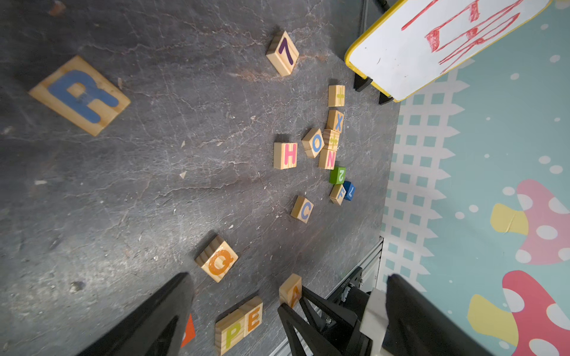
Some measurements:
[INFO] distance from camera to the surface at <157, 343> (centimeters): 7.8
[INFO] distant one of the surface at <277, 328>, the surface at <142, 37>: surface at <277, 328>
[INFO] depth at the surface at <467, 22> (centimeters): 31.2
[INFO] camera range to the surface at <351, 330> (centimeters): 24.4
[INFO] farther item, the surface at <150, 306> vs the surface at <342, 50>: surface at <342, 50>
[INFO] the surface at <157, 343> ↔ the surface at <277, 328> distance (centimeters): 29.2
